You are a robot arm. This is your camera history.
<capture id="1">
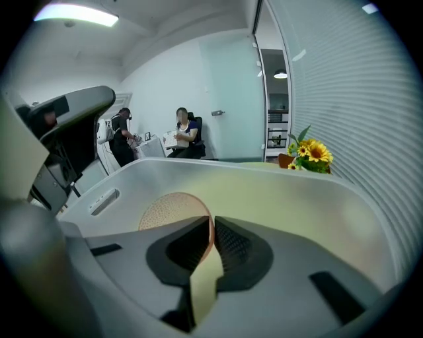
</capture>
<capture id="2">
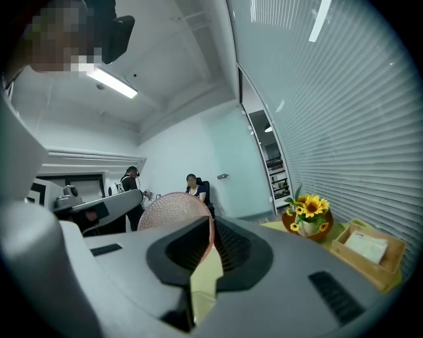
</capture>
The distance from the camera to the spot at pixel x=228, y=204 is 179 centimeters.
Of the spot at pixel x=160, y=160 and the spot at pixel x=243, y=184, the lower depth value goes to the spot at pixel x=243, y=184.
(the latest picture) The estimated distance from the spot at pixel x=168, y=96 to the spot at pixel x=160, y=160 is 165 centimeters.
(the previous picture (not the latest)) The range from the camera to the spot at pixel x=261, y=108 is 131 centimeters.
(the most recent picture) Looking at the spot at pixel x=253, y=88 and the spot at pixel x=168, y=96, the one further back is the spot at pixel x=168, y=96.
